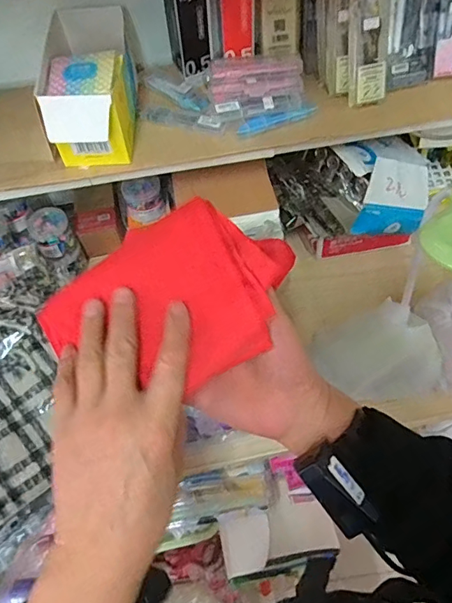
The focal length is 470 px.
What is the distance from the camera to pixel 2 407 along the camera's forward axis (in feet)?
1.668

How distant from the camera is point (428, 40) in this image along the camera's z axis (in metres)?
0.628

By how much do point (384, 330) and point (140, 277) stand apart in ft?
1.067

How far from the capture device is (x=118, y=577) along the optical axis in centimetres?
30.0

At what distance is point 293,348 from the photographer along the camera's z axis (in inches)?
15.43

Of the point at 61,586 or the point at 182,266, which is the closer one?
the point at 61,586

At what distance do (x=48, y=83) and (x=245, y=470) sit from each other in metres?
0.597

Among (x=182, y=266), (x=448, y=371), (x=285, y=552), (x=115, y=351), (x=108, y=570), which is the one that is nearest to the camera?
(x=108, y=570)

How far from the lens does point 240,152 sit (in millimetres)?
617

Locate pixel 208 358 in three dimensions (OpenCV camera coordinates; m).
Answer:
(-0.013, 0.043, 0.354)

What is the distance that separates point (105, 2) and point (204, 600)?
48.97 inches

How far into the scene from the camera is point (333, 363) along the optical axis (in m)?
0.607

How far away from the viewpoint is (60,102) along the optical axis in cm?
51.9

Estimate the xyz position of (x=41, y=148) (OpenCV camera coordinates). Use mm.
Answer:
(-242, -200, 614)

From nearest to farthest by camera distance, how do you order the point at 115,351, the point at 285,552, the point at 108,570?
the point at 108,570 → the point at 115,351 → the point at 285,552

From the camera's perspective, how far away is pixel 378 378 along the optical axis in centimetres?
60.3

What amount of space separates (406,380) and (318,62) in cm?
44.3

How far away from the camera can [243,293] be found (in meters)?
0.362

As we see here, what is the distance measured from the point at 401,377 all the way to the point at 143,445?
39.5 centimetres

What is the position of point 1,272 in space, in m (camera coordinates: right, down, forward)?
(-0.287, -0.037, 0.604)

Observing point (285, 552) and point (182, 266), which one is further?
point (285, 552)

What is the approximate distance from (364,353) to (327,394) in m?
0.213

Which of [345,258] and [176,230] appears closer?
[176,230]
